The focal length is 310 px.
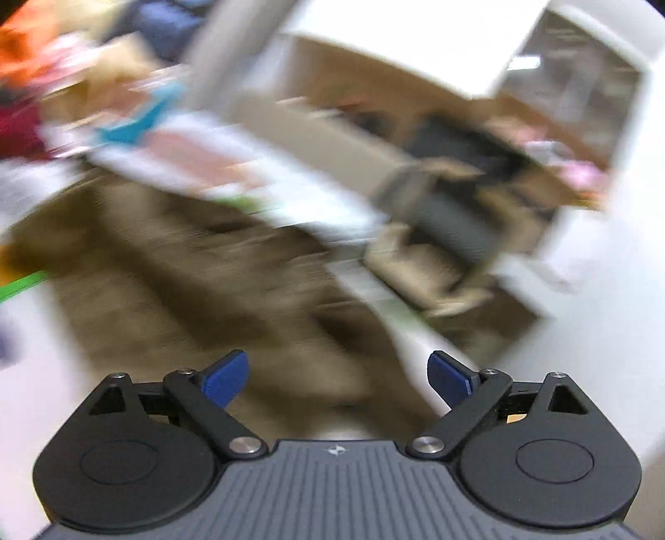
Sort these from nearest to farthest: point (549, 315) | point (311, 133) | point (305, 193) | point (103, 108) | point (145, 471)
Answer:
1. point (145, 471)
2. point (103, 108)
3. point (305, 193)
4. point (549, 315)
5. point (311, 133)

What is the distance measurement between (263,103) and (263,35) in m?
1.139

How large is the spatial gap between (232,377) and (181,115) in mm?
1565

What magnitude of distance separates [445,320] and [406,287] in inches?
7.71

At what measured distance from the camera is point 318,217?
0.807 meters

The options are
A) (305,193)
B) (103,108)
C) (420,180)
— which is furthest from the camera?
(420,180)

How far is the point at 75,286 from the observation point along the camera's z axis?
0.183m

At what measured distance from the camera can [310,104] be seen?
2.151 metres

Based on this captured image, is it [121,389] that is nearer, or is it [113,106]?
[121,389]

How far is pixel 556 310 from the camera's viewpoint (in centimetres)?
129.0

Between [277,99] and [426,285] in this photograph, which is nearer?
[426,285]

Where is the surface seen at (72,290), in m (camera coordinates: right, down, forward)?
(-0.212, 0.005, 0.179)

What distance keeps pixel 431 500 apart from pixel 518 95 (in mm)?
2234

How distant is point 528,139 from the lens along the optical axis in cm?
154.4

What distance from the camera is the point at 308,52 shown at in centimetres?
189.1

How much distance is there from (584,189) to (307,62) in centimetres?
216.8

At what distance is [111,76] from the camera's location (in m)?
0.463

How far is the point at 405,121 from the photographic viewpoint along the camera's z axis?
6.143 ft

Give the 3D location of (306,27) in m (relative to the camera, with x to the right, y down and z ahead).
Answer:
(-0.224, -1.823, 1.627)

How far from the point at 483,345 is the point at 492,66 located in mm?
1675

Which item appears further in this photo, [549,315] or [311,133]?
[311,133]

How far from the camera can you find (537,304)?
1.341m

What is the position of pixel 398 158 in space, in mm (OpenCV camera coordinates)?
(311, -649, 1481)
